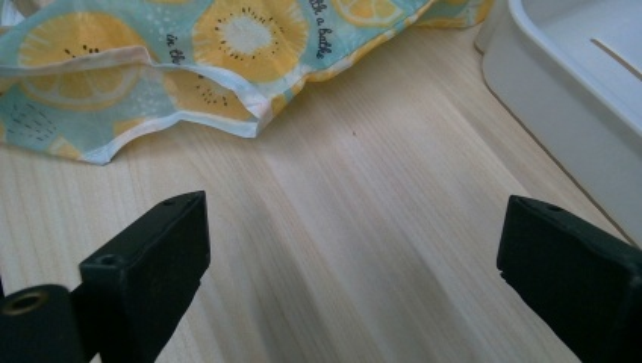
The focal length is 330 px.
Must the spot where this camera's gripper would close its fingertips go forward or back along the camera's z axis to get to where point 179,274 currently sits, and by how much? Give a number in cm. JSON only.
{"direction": "back", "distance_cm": 3.9}

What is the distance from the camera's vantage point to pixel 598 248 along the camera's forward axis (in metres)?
0.062

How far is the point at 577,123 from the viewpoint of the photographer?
4.87 inches

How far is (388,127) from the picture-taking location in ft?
0.486

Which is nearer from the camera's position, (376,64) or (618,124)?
(618,124)

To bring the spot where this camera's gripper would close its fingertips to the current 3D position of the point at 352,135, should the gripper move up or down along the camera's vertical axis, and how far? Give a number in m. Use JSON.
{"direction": "up", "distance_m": 0.027}

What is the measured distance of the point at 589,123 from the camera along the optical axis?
0.119 metres

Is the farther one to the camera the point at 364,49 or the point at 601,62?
the point at 601,62

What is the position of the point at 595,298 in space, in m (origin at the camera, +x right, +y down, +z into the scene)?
(0.052, 0.022, 0.062)

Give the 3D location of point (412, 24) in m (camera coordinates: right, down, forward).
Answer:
(0.048, -0.082, 0.172)

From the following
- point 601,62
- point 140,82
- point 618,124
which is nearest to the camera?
point 618,124

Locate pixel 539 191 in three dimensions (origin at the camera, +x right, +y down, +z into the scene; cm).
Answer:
(9.1, 0.4, 13.6)

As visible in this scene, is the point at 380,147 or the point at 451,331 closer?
the point at 451,331

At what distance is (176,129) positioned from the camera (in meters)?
0.147

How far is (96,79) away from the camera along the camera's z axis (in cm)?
13.2

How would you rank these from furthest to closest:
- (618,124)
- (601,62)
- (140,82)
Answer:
(601,62)
(140,82)
(618,124)

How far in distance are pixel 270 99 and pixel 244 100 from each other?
1.1cm

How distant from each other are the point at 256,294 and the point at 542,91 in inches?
5.34

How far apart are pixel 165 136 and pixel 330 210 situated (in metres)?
0.081

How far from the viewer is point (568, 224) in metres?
0.069

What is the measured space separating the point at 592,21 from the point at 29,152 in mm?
281

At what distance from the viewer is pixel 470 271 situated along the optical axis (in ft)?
0.404

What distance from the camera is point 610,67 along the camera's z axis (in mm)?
160

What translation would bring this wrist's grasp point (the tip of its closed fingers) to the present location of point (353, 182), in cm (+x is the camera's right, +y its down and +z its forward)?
(0.5, -0.6, 2.5)

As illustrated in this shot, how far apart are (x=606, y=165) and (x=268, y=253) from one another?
0.428ft

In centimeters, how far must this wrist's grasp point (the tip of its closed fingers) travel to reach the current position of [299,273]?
3.4

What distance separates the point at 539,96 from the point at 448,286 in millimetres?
85
